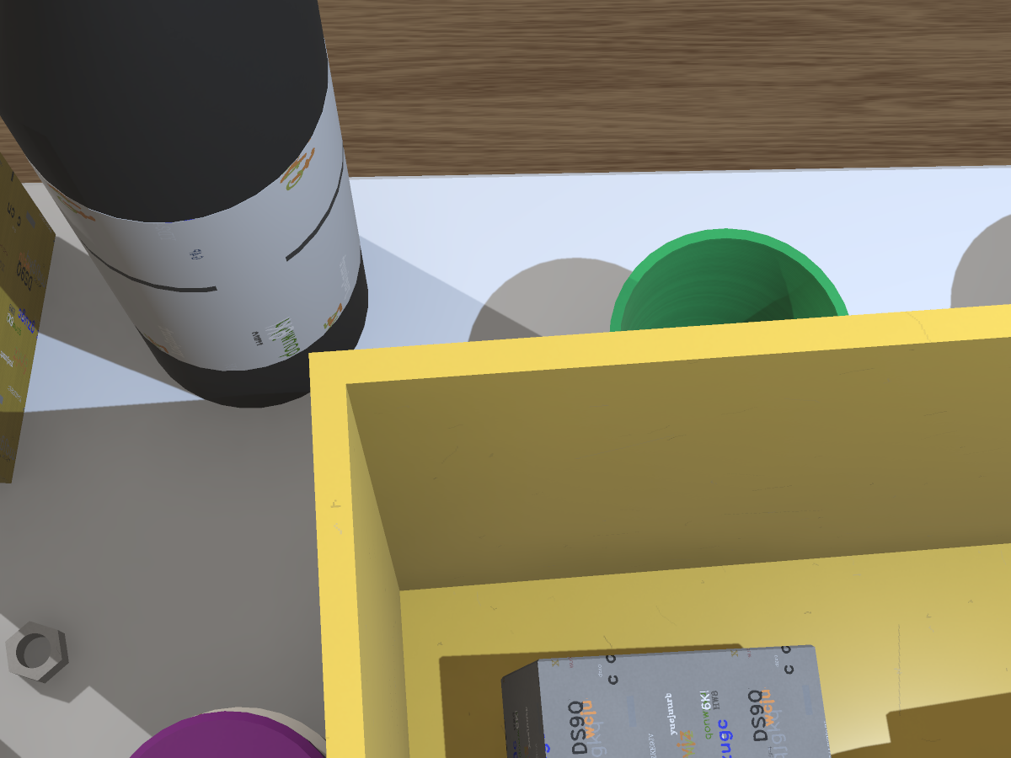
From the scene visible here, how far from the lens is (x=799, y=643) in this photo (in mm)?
454

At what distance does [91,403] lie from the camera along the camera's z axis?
0.474 metres

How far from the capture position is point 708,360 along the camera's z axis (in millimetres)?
253

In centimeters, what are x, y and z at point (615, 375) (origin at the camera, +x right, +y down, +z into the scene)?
(1.9, -0.1, 25.7)

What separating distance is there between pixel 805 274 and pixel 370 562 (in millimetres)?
176

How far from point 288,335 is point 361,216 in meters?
0.087

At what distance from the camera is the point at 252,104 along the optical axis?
0.989 feet

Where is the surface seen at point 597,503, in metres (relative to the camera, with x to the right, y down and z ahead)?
(0.023, 0.031, 0.357)

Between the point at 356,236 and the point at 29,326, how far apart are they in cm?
11.9

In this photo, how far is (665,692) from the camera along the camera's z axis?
40.0cm

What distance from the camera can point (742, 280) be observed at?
0.427 meters

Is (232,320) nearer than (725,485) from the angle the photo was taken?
No

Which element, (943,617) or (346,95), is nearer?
(943,617)

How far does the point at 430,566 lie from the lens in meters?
0.419

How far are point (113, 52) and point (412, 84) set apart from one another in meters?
1.270

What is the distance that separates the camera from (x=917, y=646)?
0.454 metres

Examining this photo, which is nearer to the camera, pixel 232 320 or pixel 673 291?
pixel 232 320
